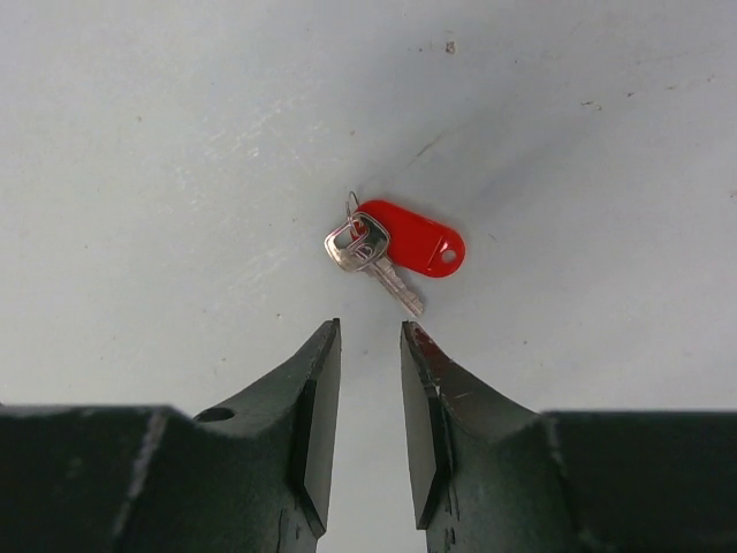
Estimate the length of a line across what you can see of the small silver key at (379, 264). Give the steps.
True span: about 5.1 cm
Endpoints: (341, 226), (423, 308)
Span in the image = sqrt((423 - 341)^2 + (308 - 226)^2) = 116 px
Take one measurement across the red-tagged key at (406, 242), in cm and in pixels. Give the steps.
True span: about 2.2 cm
Endpoints: (397, 264), (418, 214)
Span in the image = sqrt((418 - 397)^2 + (264 - 214)^2) = 54 px
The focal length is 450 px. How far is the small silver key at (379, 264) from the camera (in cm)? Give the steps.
Depth = focal length * true span / span in the image = 450 * 5.1 / 116 = 19.8 cm
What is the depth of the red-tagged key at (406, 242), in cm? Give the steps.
Depth = focal length * true span / span in the image = 450 * 2.2 / 54 = 18.3 cm
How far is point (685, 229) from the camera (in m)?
0.192
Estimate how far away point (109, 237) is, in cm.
18.4
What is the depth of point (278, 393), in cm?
8.7
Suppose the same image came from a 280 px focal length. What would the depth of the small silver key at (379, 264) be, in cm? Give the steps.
Depth = focal length * true span / span in the image = 280 * 5.1 / 116 = 12.3 cm
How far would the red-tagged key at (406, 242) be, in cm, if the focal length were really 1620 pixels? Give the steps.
Depth = focal length * true span / span in the image = 1620 * 2.2 / 54 = 66.0 cm
